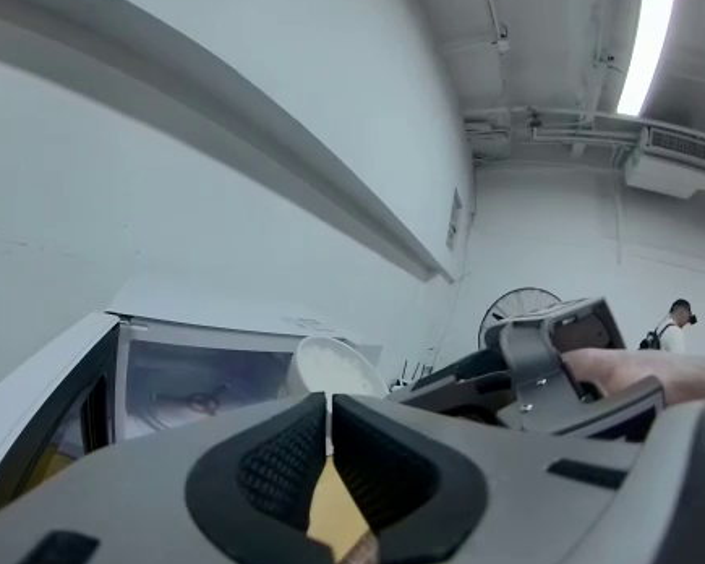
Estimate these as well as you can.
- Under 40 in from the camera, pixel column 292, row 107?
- yes
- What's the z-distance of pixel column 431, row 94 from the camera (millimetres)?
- 1511 mm
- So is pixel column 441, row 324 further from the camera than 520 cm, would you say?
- no
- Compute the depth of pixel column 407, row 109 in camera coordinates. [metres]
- 1.211 m
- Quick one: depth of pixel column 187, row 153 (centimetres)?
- 53.2 cm
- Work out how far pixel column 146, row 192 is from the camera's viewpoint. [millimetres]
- 469 mm
